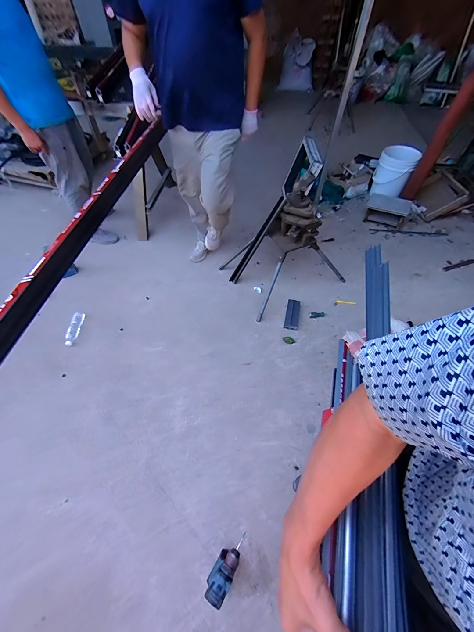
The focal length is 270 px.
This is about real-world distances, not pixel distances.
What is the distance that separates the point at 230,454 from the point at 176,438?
0.259 metres

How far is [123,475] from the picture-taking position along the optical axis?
115.0cm

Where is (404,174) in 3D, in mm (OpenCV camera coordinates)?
(1313, -1111, 2097)

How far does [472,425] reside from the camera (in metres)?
0.184

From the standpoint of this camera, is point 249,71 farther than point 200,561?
Yes

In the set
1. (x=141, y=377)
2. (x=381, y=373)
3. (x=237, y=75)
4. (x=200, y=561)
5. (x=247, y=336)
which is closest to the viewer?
(x=381, y=373)

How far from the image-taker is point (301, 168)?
2.304 metres

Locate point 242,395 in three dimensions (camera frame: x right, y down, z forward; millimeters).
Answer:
(26, 406, 1375)

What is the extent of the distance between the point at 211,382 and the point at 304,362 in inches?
20.60

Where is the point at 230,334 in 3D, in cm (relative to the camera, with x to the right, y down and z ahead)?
(-3.7, 10.8, 155.2)

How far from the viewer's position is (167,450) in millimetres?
1216

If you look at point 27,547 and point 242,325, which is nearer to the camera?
point 27,547

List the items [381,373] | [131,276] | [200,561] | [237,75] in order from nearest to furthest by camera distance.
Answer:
[381,373] → [200,561] → [237,75] → [131,276]

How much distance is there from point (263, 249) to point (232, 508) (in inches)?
57.51

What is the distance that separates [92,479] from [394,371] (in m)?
1.326

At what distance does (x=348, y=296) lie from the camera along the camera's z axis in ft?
5.793

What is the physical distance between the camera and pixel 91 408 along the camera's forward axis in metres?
1.316

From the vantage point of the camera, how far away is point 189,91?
1061 millimetres

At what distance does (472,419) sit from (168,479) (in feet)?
4.073

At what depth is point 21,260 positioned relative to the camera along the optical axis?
1.963 m

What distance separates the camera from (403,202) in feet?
6.954

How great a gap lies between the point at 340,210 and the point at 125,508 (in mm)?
2420

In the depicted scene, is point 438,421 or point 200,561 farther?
point 200,561
